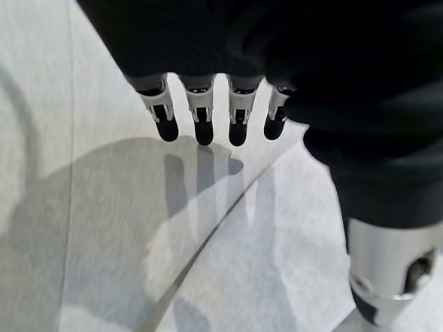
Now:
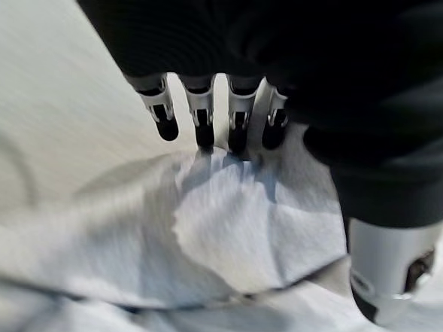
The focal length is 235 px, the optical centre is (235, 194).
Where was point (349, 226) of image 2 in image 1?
on the gripper
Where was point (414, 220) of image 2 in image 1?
on the gripper
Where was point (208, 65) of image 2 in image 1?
on the gripper
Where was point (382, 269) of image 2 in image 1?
on the gripper
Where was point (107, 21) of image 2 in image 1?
on the gripper
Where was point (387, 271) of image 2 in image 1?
on the gripper
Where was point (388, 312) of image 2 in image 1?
on the gripper
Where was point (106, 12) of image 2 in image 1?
on the gripper
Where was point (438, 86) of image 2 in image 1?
on the gripper
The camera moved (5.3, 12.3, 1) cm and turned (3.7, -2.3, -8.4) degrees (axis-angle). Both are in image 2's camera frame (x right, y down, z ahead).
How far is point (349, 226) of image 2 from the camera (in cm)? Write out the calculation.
Match in image 1: it moves with the camera, so can't triangulate
Depth ≈ 8.3 cm
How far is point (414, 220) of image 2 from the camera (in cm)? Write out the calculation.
Match in image 1: it moves with the camera, so can't triangulate
Depth ≈ 6.6 cm
